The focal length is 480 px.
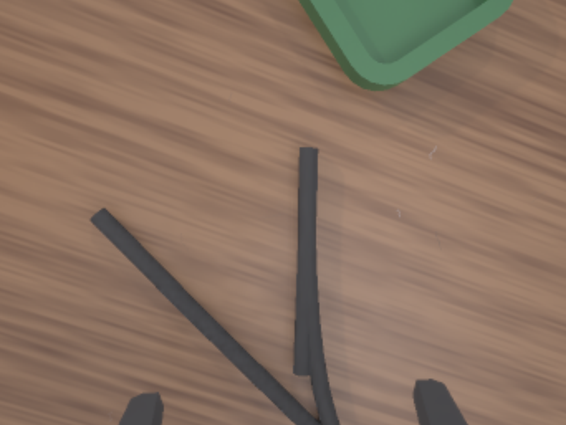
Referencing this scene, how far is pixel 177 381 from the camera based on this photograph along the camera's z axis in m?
0.170

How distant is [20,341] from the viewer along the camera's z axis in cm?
16.5

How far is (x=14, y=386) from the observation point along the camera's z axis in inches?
6.52

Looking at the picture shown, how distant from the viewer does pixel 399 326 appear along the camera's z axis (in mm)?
175

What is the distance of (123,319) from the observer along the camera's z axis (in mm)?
167

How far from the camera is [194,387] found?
171mm

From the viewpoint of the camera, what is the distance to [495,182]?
0.574 feet

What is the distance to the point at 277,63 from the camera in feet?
0.546
